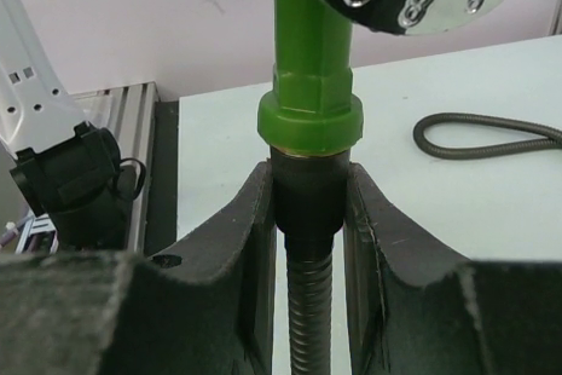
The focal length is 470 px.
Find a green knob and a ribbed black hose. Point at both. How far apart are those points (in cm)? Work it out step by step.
Green knob: pixel (312, 115), depth: about 12.1 cm
Ribbed black hose: pixel (308, 276), depth: about 13.5 cm
Gap across the image: about 4.6 cm
Depth gap = 13.5 - 12.1 = 1.4 cm
Distance = sqrt(gap across the image^2 + depth gap^2) = sqrt(4.6^2 + 1.4^2) = 4.8 cm
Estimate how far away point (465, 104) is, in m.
0.666
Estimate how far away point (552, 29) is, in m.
0.866
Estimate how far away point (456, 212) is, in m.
0.509
